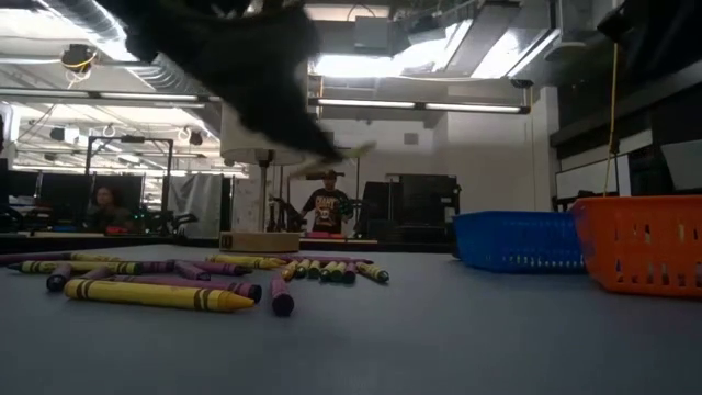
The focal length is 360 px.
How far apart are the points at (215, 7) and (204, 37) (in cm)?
5.2
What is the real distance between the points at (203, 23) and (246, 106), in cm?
7.6
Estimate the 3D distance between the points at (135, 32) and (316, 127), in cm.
17.7
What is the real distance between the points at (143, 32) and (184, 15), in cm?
4.3
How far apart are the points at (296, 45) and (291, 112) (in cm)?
6.1
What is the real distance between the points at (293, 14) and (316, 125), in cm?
9.7
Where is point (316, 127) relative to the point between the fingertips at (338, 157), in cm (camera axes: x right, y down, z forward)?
-1.9, -2.5, -1.5
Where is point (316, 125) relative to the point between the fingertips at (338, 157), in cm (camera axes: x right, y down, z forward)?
-1.9, -2.7, -1.5
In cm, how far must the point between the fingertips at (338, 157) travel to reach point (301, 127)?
4.4
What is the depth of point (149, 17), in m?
0.30
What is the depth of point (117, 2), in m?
0.32
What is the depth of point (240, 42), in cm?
24.3
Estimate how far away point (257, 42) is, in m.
0.24
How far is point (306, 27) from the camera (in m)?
0.31
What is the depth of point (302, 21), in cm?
31.3
